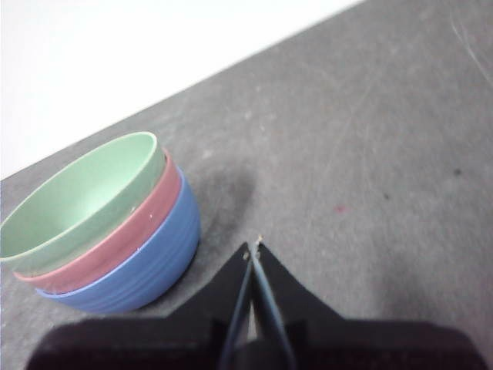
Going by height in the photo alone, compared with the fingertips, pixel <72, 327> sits lower.
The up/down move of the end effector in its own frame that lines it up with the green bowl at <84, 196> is 0.064 m down.
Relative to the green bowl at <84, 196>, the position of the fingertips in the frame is lower.
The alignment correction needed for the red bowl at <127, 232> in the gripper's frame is 0.084 m left and 0.043 m down.
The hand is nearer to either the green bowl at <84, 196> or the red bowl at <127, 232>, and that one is the red bowl.
